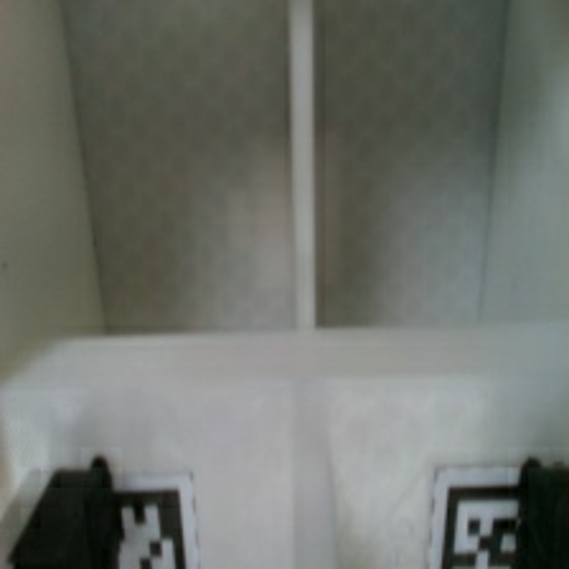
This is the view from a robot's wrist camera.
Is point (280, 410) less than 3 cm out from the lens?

no

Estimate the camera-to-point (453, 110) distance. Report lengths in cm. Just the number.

11.8

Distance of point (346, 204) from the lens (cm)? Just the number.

12.3

